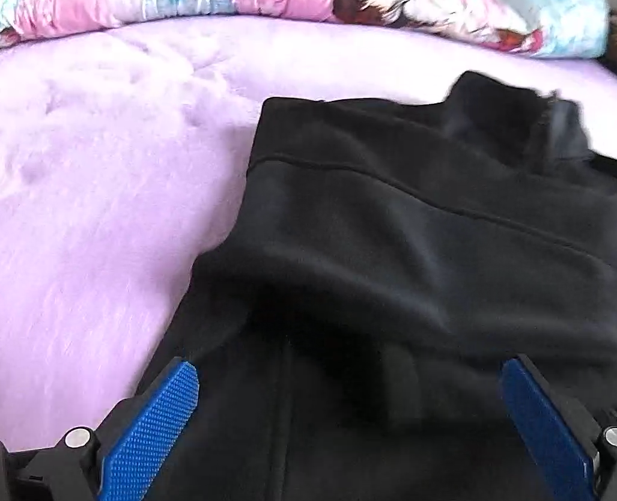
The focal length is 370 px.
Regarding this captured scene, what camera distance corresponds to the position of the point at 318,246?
20.5 centimetres

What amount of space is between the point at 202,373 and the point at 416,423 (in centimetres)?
11.8

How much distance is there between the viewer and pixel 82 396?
0.583 ft

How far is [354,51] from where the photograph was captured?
1.876 ft

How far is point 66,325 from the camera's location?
0.204m

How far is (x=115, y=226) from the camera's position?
10.57 inches

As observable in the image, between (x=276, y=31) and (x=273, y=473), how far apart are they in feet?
2.339

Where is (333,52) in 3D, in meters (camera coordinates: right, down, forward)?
(0.035, -0.331, 0.560)

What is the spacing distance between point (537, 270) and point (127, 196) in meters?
0.332

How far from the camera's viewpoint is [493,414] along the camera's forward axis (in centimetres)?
16.6

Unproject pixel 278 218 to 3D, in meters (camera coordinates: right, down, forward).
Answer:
(-0.018, -0.019, 0.221)

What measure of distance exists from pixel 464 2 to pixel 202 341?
0.856m

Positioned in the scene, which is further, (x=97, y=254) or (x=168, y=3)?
(x=168, y=3)

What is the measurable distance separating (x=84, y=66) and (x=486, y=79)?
0.646 metres

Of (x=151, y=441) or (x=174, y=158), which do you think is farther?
(x=174, y=158)

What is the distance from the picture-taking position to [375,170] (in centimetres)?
27.6

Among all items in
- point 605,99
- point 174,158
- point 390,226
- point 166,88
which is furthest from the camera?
point 605,99

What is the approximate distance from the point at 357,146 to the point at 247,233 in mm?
135

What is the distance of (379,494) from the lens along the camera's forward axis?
6.02 inches

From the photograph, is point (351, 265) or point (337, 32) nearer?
point (351, 265)

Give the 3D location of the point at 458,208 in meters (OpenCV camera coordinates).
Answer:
(0.111, -0.032, 0.261)

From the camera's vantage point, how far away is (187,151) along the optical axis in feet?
1.132

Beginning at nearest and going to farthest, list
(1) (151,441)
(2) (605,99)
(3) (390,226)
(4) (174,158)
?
(1) (151,441) < (3) (390,226) < (4) (174,158) < (2) (605,99)
